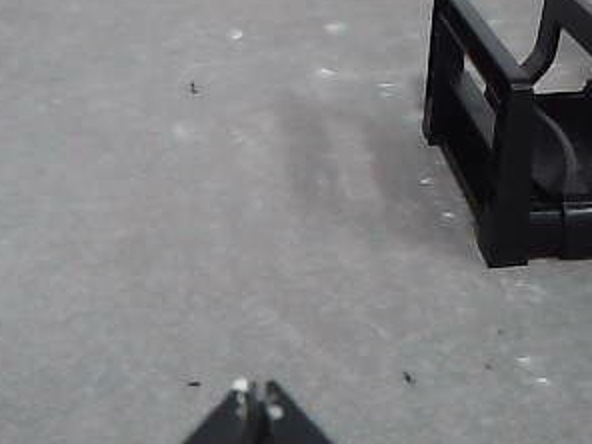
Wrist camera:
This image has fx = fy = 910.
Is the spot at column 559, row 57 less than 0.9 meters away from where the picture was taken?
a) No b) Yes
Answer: b
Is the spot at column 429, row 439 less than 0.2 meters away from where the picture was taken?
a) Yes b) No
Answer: b
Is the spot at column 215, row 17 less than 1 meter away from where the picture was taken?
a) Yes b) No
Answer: a
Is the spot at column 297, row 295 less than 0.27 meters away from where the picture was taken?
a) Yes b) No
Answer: b
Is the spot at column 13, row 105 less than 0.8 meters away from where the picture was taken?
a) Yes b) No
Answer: a
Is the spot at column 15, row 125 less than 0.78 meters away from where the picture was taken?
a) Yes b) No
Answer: a
